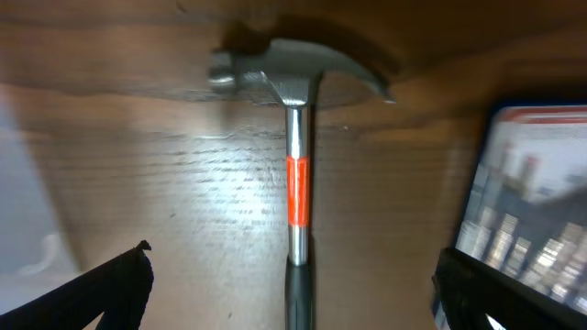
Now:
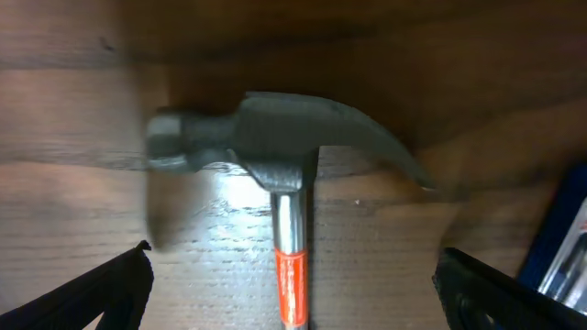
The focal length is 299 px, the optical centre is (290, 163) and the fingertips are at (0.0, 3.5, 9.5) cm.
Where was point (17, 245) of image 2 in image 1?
[91, 165]
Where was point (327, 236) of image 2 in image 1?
[325, 157]
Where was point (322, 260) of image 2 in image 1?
[320, 178]
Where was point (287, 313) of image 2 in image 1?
[293, 214]
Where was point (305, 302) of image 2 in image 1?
[307, 206]
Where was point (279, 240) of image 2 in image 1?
[290, 147]
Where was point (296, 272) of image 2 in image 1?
[301, 175]
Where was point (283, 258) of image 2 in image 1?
[293, 162]
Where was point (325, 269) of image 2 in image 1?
[322, 186]
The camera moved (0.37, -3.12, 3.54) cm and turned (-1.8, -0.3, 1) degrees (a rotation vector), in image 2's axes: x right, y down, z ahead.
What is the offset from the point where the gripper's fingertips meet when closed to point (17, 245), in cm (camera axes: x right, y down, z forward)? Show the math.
Match in image 1: (91, 165)
Lens distortion: small
Corrected for the turn = (91, 165) rotated by (1.8, 0.3, -1) degrees = (93, 159)
Disparity in y = 159 − 245 = -86 px
Pixels from centre = 159 − 163 = -4 px
Depth = (focal length × move down − pixels from centre × move ahead) / disparity = (299 × (-3.12) − (-4) × 3.54) / (-86) = (-932.88 − (-14.16)) / (-86) = -918.72 / (-86) = 10.7 cm
Right of the camera = (x − centre x) × depth / focal length = (17 − 290) × 10.7 / 299 = -9.8 cm
Down from the camera = (y − centre y) × depth / focal length = (245 − 163) × 10.7 / 299 = 2.9 cm
Offset = (right, down, depth) − fingertips = (-9.8, 2.9, 10.7) − (0.0, 3.5, 9.5) = (-9.8, -0.6, 1.2) cm
Would the fingertips close on that exact spot? no
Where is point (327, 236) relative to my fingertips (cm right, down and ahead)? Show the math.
Match in image 1: (325, 157)
Lens distortion: small
Corrected for the turn = (325, 157) rotated by (1.8, 0.3, -1) degrees = (326, 147)
Disparity in y = 147 − 236 = -89 px
Pixels from centre = 147 − 163 = -16 px
Depth = (focal length × move down − pixels from centre × move ahead) / disparity = (299 × (-3.12) − (-16) × 3.54) / (-89) = (-932.88 − (-56.64)) / (-89) = -876.24 / (-89) = 9.8 cm
Right of the camera = (x − centre x) × depth / focal length = (327 − 290) × 9.8 / 299 = 1.2 cm
Down from the camera = (y − centre y) × depth / focal length = (236 − 163) × 9.8 / 299 = 2.4 cm
Offset = (right, down, depth) − fingertips = (1.2, 2.4, 9.8) − (0.0, 3.5, 9.5) = (1.2, -1.1, 0.3) cm
Would the fingertips close on that exact spot? maybe
